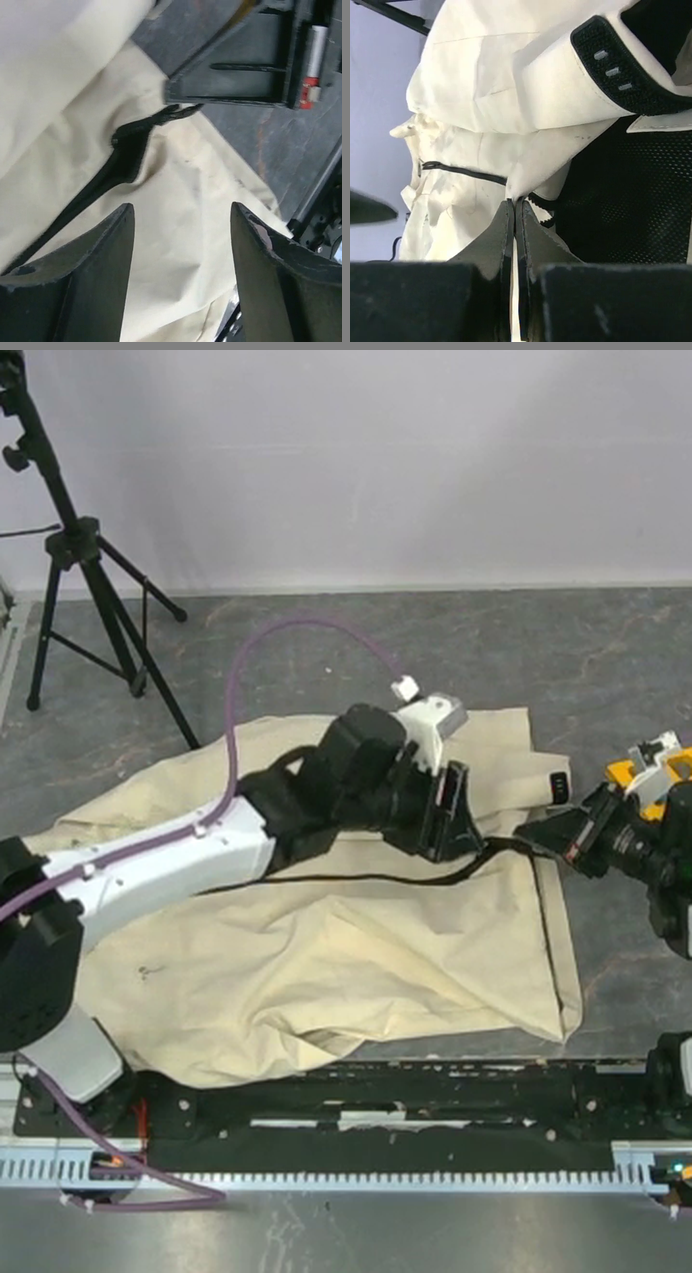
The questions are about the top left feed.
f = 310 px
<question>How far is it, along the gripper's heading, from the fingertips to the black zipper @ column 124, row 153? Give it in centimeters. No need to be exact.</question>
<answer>Estimated 9 centimeters.</answer>
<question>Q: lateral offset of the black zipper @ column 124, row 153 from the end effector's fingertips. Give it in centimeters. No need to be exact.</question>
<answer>It's 5 centimeters to the left.</answer>
